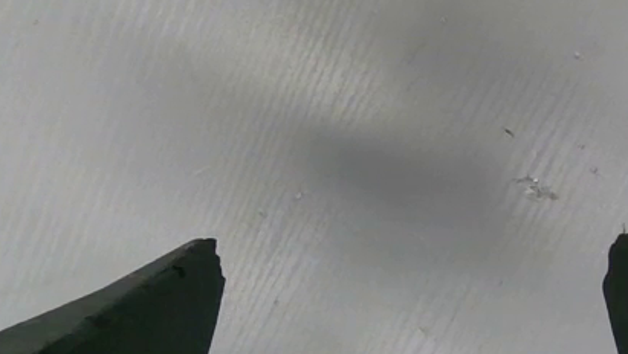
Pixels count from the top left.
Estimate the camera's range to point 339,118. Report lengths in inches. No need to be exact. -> I'd estimate 10 inches.
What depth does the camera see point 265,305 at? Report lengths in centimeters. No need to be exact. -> That's 27 centimeters.
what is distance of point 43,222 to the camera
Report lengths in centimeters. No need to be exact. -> 27 centimeters, roughly.
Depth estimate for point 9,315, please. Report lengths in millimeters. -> 281 millimeters or so.
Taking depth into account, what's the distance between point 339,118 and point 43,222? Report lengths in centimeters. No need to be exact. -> Best guess: 12 centimeters.
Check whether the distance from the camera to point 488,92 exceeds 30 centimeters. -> No.
